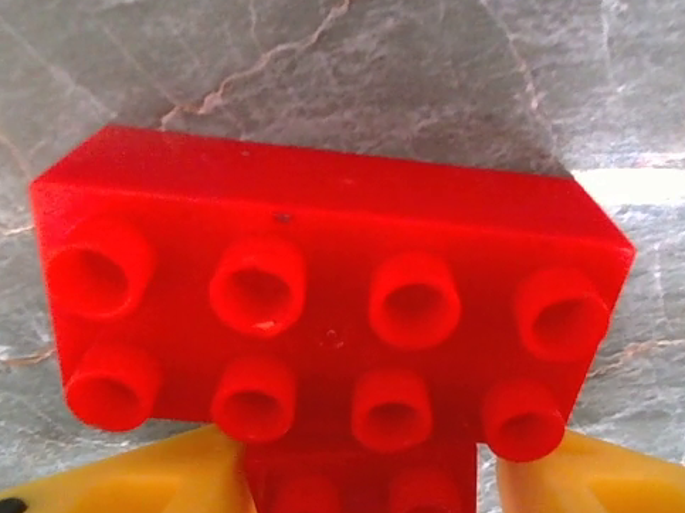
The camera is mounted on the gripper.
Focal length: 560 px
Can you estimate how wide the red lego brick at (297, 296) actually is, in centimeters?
Looks like 3.8 cm.
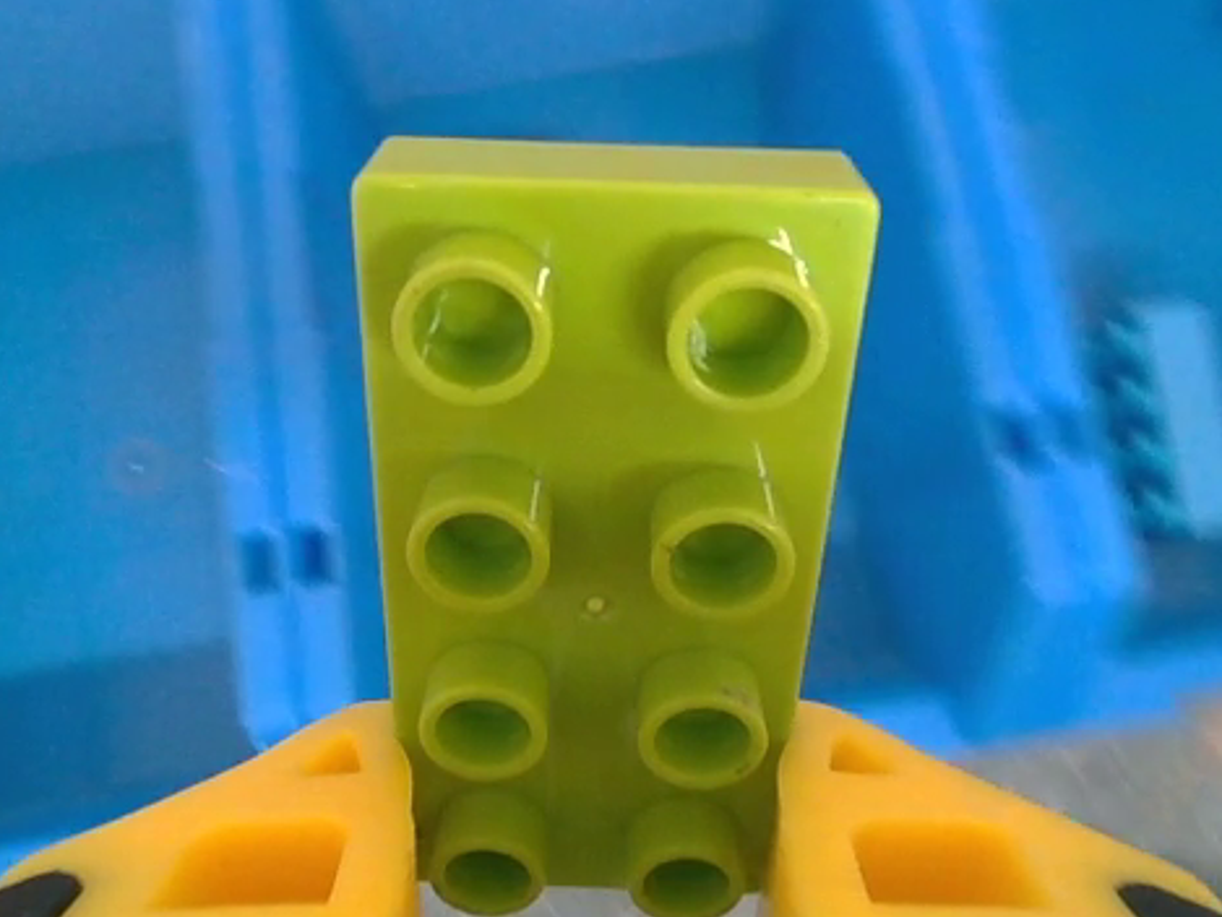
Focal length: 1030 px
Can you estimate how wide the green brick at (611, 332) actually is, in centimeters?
Looks like 3.3 cm.
